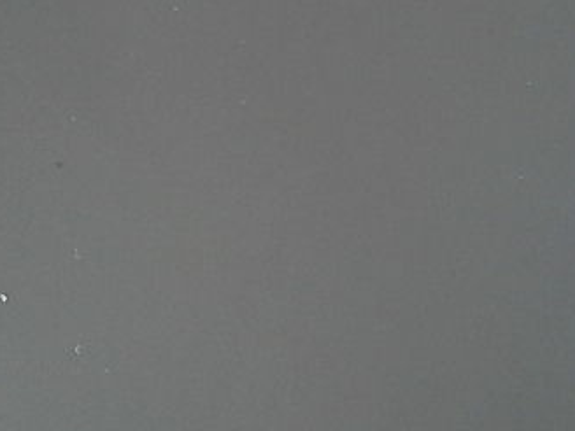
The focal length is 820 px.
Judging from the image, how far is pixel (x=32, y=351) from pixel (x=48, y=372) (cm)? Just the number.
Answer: 1.1
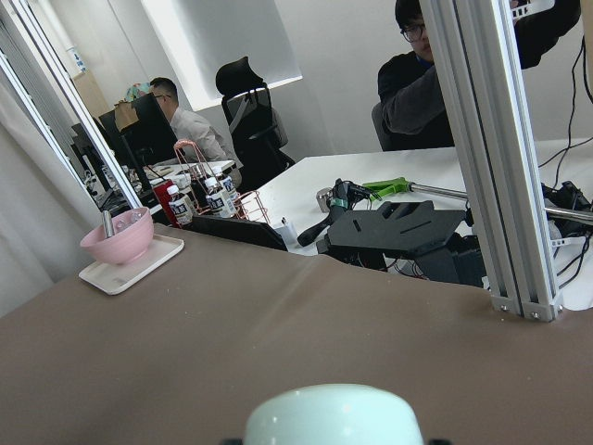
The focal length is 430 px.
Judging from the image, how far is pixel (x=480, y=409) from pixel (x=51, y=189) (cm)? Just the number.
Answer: 180.6
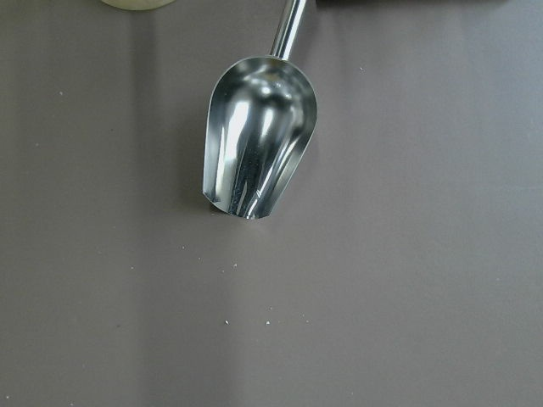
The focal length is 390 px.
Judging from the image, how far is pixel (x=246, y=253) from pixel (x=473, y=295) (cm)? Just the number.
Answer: 21.9
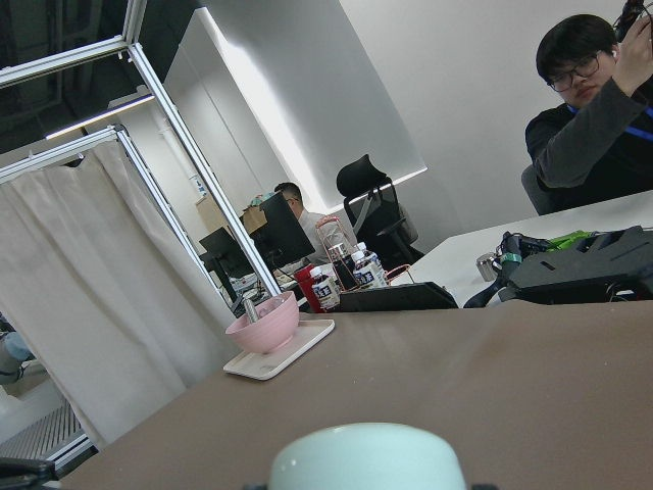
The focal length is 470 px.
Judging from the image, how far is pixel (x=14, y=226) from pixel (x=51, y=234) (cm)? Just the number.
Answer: 12.2
